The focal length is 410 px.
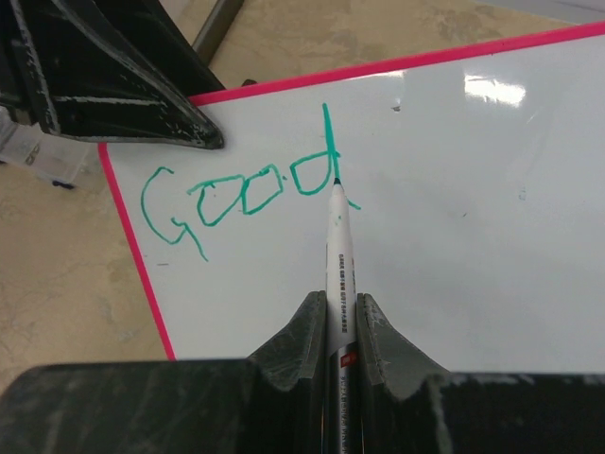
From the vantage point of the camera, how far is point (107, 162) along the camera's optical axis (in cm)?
27.7

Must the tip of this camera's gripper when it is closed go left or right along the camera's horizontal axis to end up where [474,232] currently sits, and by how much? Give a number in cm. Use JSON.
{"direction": "right", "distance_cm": 8.0}

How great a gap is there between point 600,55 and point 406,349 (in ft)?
0.584

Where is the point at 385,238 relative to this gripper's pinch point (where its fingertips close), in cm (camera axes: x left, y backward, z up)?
(-3.4, -8.9, 2.1)

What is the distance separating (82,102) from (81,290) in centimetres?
28.8

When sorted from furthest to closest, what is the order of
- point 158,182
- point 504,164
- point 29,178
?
point 29,178, point 158,182, point 504,164

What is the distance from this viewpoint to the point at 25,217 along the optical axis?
1.668 feet

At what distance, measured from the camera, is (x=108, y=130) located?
0.776 feet

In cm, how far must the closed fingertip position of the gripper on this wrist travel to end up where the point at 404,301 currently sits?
11.0

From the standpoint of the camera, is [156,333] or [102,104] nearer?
[102,104]

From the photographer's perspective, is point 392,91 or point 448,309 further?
point 448,309

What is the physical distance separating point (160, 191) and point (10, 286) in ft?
1.078

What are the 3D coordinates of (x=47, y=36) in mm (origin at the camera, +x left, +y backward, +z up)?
(116, -202, 87)

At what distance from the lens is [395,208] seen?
229 mm

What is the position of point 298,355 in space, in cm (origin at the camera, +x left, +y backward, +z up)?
(0.1, -8.7, -2.7)

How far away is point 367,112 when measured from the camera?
0.217 meters

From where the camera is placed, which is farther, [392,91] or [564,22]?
[564,22]

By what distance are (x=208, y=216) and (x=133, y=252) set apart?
66mm

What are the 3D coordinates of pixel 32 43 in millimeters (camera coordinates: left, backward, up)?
(120, -198, 82)

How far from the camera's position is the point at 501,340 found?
0.233 meters

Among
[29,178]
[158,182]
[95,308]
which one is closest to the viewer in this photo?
[158,182]

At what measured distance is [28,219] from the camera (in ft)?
1.657

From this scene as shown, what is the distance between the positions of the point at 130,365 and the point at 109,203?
0.479 meters

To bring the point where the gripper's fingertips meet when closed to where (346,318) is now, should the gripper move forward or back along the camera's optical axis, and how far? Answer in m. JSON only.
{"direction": "back", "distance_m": 0.021}

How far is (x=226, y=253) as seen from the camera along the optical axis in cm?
27.2

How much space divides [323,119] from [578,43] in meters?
0.128

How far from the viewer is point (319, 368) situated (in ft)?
0.312
